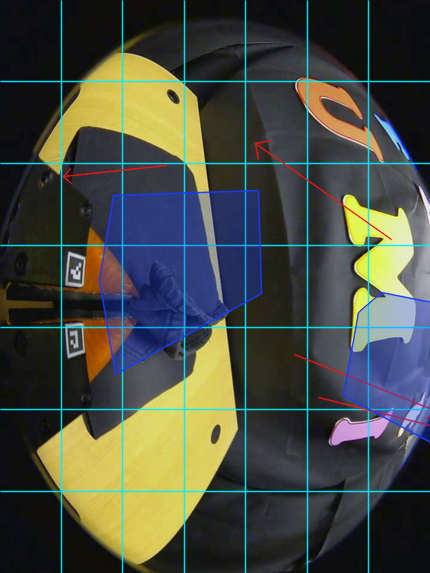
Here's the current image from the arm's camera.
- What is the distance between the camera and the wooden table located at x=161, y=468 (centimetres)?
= 20.1
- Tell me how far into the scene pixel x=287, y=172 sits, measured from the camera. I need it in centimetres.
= 34.2
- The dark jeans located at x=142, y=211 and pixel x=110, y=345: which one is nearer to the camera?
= pixel x=110, y=345
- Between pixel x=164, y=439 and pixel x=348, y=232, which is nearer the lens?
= pixel x=164, y=439
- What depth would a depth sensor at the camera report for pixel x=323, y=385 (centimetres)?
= 34.8
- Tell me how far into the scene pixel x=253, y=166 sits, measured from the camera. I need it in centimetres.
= 37.9
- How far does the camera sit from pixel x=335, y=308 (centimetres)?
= 32.4
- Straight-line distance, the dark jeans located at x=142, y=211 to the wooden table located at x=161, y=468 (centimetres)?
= 38.9
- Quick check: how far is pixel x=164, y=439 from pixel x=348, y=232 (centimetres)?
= 55.9
